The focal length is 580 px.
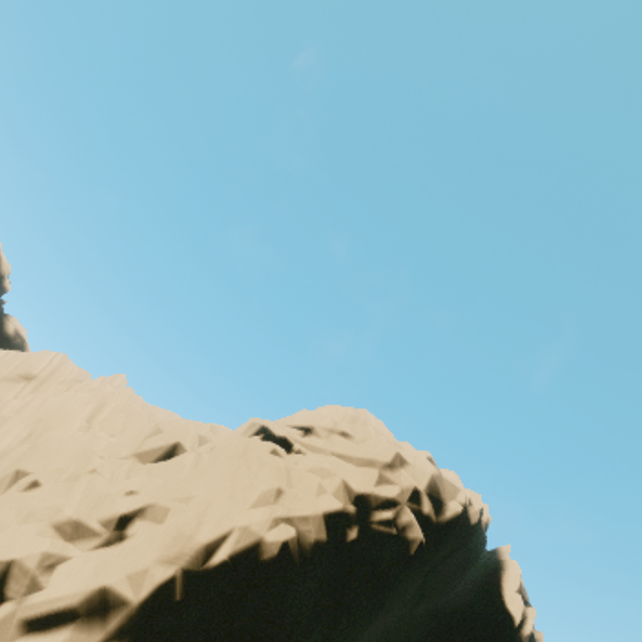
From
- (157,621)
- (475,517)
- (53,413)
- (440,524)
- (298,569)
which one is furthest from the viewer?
(53,413)

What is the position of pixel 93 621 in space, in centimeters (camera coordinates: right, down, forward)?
(-500, 656, 1236)

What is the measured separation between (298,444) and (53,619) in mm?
8250

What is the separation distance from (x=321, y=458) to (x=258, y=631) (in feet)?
18.3

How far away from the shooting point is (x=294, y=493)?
15498mm

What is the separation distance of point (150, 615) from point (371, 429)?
9.68 m

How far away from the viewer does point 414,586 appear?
19.3 meters

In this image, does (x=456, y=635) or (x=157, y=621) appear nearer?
(x=157, y=621)

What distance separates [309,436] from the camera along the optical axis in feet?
63.4

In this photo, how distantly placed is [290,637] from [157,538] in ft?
12.6

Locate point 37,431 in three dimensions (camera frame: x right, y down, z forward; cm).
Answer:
(-1190, 464, 2318)

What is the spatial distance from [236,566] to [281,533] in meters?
1.28

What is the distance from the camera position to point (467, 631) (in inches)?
778

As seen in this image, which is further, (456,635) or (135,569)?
(456,635)

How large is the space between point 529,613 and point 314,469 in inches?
382

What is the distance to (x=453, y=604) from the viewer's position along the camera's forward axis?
21277 mm

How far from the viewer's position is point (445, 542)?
19364mm

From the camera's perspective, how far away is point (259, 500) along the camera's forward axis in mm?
14688

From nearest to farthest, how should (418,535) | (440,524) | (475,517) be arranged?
(418,535) → (440,524) → (475,517)

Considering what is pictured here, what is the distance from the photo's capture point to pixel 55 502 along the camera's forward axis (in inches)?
560

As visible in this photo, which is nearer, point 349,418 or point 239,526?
point 239,526

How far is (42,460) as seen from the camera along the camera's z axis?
52.1 ft

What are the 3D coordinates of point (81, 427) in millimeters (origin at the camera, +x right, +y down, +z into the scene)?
(-10070, 4482, 23365)
